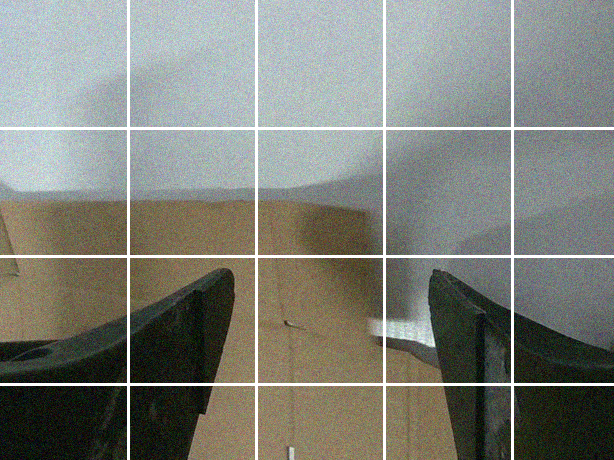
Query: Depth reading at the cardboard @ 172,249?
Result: Around 9 inches.
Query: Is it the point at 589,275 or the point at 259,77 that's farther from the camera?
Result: The point at 259,77 is more distant.
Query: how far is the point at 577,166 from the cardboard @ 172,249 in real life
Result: Looks like 8 inches.
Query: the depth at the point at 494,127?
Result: I'd estimate 5 inches.
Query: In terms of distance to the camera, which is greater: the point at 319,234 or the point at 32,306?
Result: The point at 32,306 is more distant.
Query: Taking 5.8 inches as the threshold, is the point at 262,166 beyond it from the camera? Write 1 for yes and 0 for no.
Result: 1
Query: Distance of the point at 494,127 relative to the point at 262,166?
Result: I'd say 4 inches.
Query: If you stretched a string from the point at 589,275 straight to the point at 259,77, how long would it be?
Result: My estimate is 6 inches.
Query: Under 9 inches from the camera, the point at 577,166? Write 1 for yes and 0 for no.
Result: 1
